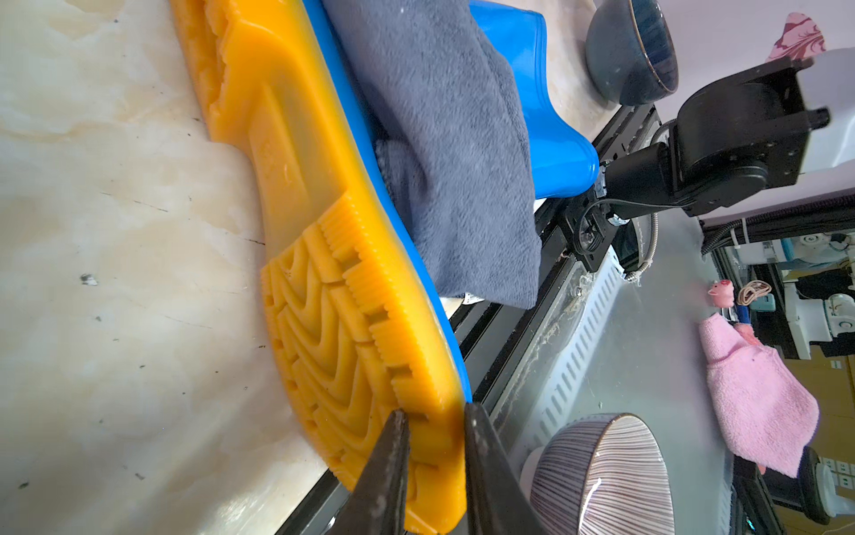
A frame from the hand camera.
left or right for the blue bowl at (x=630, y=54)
right
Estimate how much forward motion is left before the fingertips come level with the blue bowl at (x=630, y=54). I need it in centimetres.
32.5
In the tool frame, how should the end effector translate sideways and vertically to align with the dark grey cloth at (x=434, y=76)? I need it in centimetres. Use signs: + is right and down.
[0.2, -9.4]
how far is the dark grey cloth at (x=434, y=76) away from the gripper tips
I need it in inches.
4.6
